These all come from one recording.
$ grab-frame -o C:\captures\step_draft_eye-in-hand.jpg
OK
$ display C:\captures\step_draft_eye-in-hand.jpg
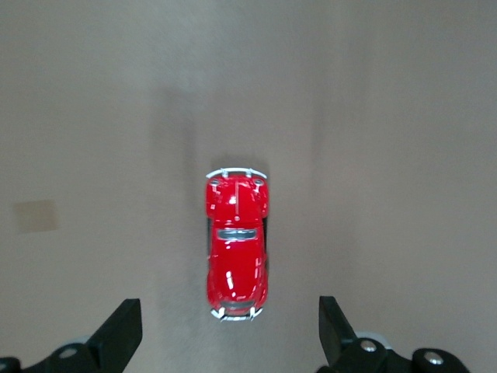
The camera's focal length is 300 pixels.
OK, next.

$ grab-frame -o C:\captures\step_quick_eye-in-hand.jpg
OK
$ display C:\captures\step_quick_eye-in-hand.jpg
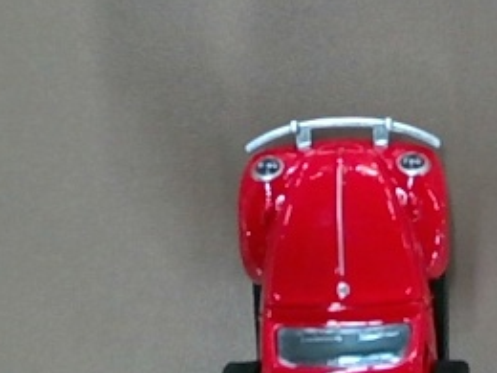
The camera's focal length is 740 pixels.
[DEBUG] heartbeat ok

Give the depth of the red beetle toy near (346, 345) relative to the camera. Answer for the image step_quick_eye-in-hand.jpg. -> Roughly 138 mm.
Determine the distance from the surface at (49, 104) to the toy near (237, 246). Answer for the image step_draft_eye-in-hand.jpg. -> Roughly 160 mm.
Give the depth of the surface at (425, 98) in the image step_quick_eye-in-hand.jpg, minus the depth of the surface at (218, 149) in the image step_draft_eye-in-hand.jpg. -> -59 mm.
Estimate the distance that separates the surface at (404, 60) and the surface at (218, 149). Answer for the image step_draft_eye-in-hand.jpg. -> Roughly 151 mm.
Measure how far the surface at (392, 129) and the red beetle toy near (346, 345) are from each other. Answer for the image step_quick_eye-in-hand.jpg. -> Roughly 48 mm.
